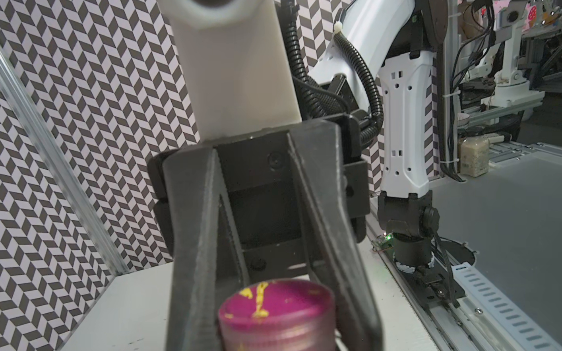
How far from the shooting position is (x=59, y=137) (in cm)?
67.2

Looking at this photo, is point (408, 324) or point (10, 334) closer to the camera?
point (408, 324)

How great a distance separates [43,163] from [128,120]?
22.8cm

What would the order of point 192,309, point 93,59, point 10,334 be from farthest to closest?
point 93,59 > point 10,334 > point 192,309

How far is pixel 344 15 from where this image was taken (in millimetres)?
314

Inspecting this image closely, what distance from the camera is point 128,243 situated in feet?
2.532

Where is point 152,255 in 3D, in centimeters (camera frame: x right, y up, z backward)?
(-39.7, -23.5, -78.9)

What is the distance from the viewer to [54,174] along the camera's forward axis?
0.659m

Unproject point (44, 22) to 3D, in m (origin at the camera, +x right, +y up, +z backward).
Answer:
(-0.527, 0.316, -0.599)

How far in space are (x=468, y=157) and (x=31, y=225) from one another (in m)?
1.051

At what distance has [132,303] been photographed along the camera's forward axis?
0.614m

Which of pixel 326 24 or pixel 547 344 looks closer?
pixel 547 344

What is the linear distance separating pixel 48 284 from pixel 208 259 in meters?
0.732

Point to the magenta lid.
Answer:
(275, 324)

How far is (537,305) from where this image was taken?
37.3 cm

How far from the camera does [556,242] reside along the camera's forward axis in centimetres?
46.5

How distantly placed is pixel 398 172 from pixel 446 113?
374mm

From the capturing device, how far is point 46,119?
658 millimetres
